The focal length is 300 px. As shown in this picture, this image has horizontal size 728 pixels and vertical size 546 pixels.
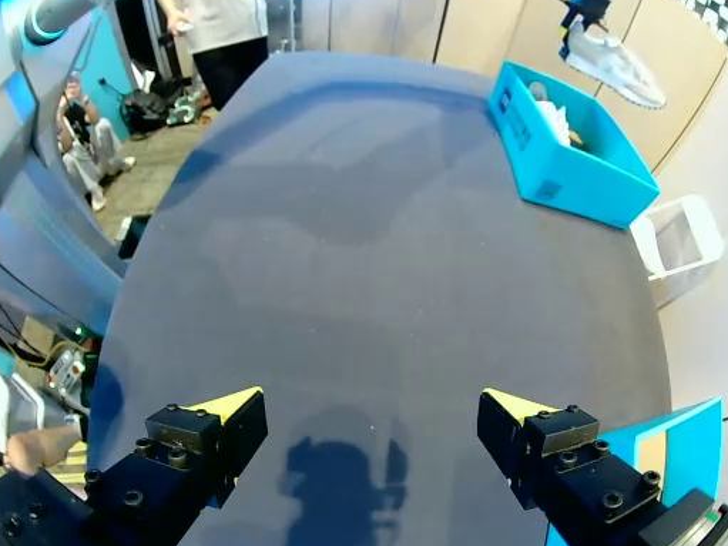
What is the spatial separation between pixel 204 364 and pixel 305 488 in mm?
188

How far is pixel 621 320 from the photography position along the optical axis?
37.5 cm

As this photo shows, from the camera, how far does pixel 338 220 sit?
0.429 meters

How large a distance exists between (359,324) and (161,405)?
0.277 metres

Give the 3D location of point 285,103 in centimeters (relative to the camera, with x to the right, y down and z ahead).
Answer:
(-18.0, -38.6, 58.9)

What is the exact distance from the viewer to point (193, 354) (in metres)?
0.322

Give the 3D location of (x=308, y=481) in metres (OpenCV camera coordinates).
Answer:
(-0.062, 0.223, 0.263)

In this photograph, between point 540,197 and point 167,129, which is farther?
point 167,129

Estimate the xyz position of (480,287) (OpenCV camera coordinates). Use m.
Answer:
(0.160, 0.019, 0.389)

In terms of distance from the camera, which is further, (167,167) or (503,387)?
(167,167)

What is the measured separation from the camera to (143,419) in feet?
0.888

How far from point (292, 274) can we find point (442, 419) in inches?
10.13

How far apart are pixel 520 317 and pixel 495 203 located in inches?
8.11

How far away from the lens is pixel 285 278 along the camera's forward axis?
37.9cm

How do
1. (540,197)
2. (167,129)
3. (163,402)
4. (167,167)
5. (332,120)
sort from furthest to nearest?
(167,129), (167,167), (332,120), (540,197), (163,402)

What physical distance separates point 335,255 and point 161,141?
7.184 ft

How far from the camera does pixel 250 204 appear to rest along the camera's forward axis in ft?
1.433

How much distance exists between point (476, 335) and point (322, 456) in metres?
0.236

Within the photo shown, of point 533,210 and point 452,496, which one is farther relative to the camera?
point 533,210

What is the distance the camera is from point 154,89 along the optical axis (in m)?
1.673

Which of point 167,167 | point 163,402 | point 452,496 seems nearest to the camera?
point 452,496

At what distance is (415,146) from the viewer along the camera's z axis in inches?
20.75

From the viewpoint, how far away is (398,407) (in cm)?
31.0
